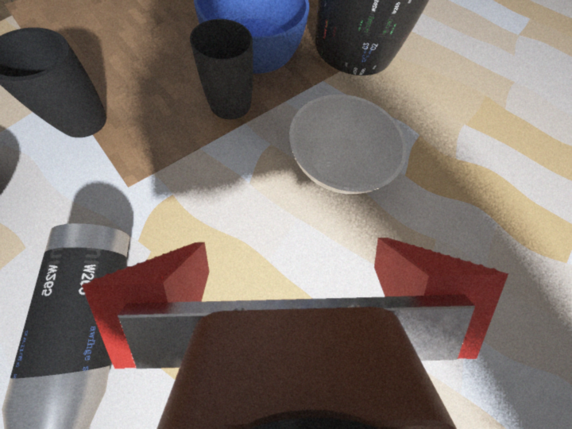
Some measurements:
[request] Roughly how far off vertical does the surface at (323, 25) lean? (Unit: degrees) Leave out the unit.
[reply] 6
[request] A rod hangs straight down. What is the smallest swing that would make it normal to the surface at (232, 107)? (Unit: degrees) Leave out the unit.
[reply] 85
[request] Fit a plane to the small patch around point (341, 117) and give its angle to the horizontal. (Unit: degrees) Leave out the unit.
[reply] 54
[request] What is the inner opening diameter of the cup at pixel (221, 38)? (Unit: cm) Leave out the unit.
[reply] 4.5
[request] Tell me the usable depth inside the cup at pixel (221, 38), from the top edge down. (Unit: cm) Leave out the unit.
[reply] 6.0
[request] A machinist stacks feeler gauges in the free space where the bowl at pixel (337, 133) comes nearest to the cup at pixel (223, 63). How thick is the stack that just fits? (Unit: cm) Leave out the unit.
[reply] 4.9
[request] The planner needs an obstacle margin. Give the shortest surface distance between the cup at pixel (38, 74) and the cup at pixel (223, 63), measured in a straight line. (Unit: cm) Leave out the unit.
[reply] 8.2
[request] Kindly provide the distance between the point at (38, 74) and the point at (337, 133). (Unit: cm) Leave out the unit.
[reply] 22.7
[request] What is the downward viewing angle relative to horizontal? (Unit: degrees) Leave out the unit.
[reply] 67
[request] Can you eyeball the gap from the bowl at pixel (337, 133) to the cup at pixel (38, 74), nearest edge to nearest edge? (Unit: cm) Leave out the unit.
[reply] 16.0
